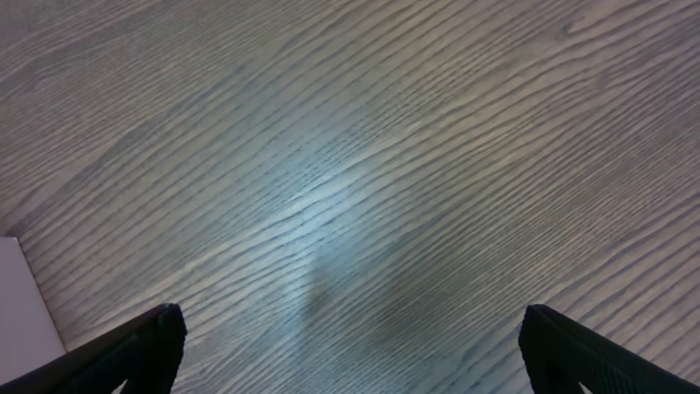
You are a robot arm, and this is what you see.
1. Tell me whether the box seen at (22, 312) sits left of the fingers. True or false?
True.
2. Suppose you drive the end effector forward by 2 inches. Would you still come up short of the box seen at (22, 312)? True or false?
True.
